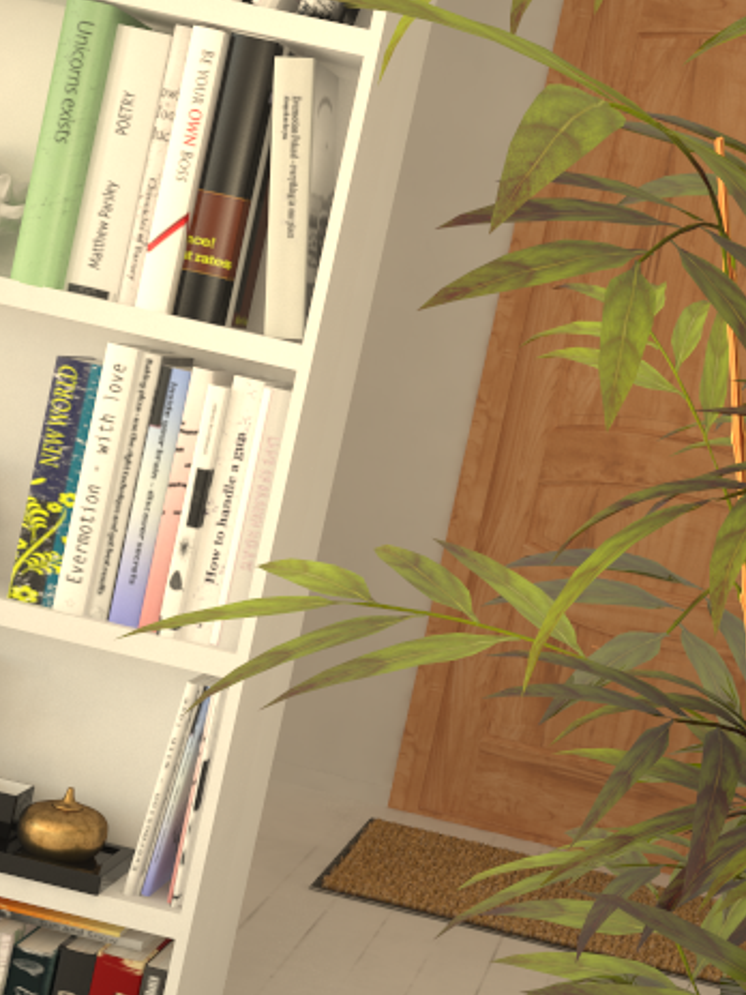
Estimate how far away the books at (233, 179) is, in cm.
223.6
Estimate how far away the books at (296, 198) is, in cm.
223.8
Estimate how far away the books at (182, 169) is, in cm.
224.3
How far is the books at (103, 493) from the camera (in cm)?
227.0
